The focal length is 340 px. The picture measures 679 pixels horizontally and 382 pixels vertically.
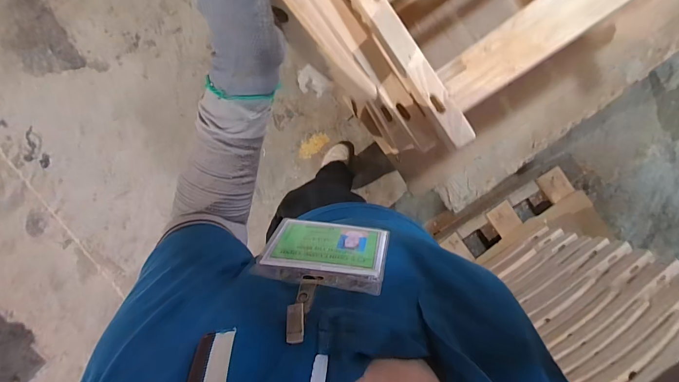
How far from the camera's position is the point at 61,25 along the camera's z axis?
1354 millimetres

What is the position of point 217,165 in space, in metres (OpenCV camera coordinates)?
(-0.116, -0.024, 0.327)

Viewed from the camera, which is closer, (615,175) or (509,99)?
(509,99)

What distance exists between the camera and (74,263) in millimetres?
1456

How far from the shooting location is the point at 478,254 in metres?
1.410

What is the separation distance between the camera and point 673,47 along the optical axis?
0.641 meters

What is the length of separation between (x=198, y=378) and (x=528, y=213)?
1.490 meters

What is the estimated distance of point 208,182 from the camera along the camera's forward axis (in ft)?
1.095

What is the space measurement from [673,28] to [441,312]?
0.763m

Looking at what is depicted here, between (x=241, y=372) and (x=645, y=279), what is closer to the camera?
(x=241, y=372)

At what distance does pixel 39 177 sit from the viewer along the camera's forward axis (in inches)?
56.05

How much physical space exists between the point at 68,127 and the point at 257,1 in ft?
5.194

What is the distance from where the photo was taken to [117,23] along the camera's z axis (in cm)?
134.0

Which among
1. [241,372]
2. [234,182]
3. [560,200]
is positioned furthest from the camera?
[560,200]

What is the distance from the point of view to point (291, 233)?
0.302 m

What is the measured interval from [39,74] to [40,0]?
0.279m

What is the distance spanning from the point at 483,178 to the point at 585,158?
0.977 metres

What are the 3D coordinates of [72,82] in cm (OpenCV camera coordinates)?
(-108.0, -43.9, 138.5)

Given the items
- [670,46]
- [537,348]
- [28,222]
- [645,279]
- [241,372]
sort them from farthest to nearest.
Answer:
1. [28,222]
2. [645,279]
3. [670,46]
4. [537,348]
5. [241,372]

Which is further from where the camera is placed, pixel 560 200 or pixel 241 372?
pixel 560 200

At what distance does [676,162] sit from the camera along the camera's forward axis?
1.367 meters

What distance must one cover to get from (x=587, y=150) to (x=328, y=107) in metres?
1.038

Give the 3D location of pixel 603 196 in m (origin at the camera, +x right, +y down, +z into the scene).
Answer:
(1.072, 0.021, 1.391)
